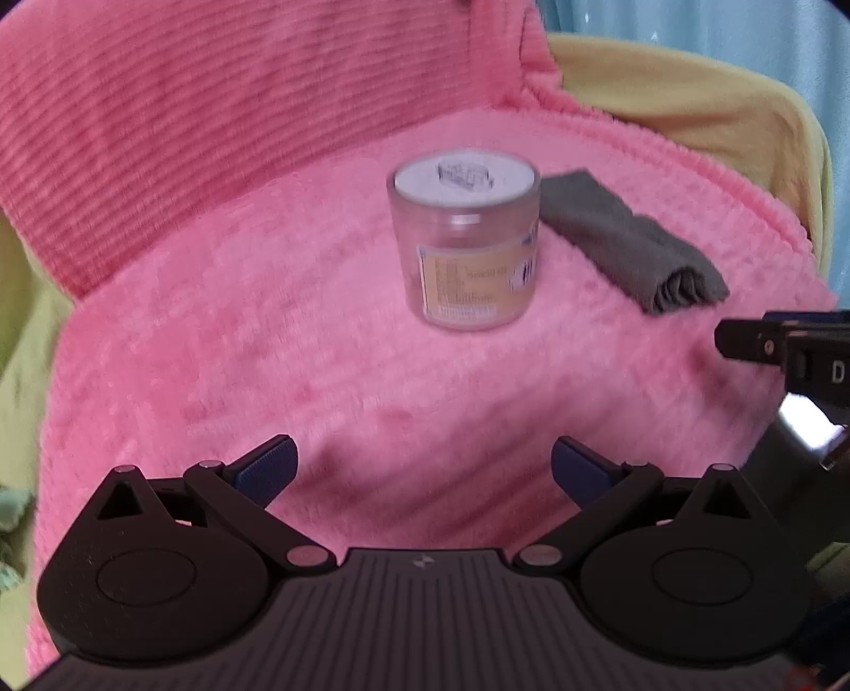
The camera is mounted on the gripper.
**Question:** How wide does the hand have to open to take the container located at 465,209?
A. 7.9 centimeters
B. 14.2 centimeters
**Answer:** A

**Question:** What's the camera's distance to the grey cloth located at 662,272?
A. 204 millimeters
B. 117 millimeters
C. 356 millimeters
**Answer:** A

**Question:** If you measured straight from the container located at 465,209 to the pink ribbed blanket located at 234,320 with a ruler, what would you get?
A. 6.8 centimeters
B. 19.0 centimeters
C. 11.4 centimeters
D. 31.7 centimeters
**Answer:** B

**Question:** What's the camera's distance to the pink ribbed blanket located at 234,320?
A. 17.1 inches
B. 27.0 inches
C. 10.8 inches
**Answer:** C

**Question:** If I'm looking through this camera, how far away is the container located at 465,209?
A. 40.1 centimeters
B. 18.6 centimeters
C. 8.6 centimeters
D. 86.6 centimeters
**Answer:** B

